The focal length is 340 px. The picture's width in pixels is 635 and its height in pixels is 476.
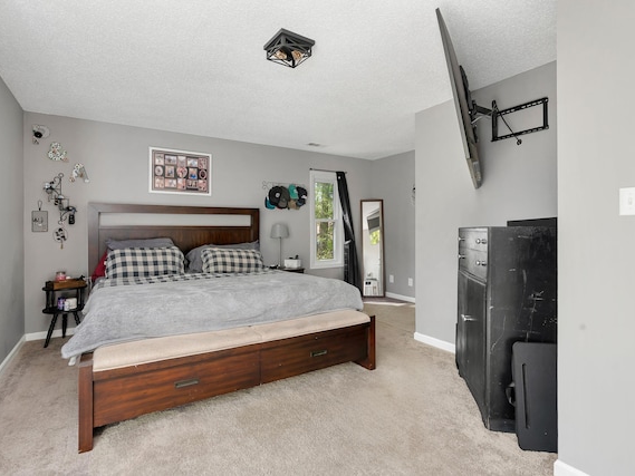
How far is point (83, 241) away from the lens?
153 inches

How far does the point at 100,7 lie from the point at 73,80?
4.12ft

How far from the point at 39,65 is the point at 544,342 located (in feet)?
13.4

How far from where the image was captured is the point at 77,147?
3843mm

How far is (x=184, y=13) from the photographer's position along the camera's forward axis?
6.70 feet

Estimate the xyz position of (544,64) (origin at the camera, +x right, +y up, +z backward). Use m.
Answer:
(1.77, 1.37, -2.74)

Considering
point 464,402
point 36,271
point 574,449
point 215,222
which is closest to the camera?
point 574,449

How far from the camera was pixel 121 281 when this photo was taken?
3.24 metres

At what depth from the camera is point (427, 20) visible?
2162mm

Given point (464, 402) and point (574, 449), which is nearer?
point (574, 449)

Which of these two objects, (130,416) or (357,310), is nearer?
(130,416)

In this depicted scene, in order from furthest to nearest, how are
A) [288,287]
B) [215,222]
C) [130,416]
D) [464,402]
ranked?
1. [215,222]
2. [288,287]
3. [464,402]
4. [130,416]

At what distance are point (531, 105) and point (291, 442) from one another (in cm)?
304

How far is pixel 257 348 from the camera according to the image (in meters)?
2.41

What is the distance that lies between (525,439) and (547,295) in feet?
2.68

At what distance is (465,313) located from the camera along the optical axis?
2.61 metres

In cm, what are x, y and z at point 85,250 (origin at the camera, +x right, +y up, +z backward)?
(-271, -14, -391)

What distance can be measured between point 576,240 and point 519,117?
5.66 feet

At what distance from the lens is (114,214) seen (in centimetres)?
405

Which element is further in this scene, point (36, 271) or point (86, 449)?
point (36, 271)

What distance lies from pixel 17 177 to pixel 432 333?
453cm

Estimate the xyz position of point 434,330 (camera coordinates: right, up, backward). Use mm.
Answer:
(1229, -976, -3638)

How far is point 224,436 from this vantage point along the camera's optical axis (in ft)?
6.47
